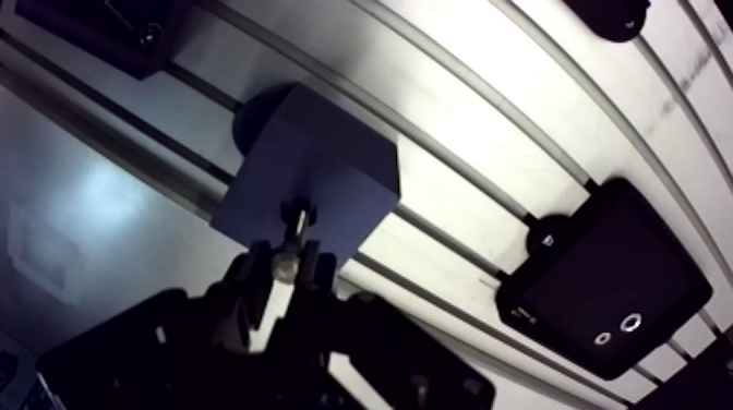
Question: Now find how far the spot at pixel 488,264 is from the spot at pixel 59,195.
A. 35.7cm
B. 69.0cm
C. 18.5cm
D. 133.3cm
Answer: A

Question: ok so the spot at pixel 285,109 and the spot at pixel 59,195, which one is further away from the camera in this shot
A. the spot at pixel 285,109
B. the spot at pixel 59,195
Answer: B

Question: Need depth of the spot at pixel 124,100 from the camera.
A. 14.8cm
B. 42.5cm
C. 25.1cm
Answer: C

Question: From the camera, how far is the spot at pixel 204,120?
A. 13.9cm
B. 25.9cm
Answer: B

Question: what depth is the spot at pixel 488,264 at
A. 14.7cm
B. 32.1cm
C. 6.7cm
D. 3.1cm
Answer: B

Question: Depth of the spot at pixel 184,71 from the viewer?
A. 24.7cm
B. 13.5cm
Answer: A

